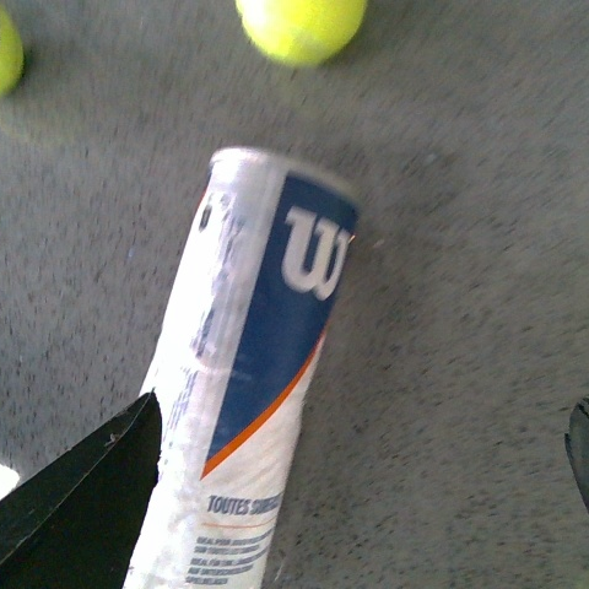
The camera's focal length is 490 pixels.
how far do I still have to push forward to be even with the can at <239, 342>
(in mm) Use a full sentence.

For the fingertips to be even with the can at <239, 342>, the arm must advance 84mm.

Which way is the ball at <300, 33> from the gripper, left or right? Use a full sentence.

In the photo, the ball at <300, 33> is found to the left of the gripper.

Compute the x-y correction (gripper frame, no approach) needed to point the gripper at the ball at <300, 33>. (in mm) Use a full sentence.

In the tool frame, pointing the fingers straight at the ball at <300, 33> calls for a shift of 17mm to the left and 64mm up.

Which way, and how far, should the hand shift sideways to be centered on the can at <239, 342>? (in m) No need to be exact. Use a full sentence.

To line the gripper up with the can at <239, 342>, it needs to move 0.04m to the left.

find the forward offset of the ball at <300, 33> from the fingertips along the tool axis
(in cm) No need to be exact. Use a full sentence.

Measured along the approach axis, the fingertips are short of the ball at <300, 33> by 20cm.

